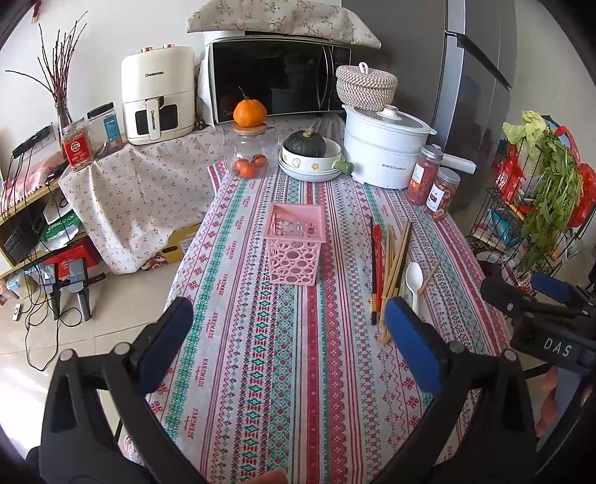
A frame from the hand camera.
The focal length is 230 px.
Suppose the robot's fingers can barely span the squash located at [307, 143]. Would they span the white cooker? -> no
Would a sticker reading 'bigger of the pair' be misplaced if it went on the white cooker rather than the squash? -> no
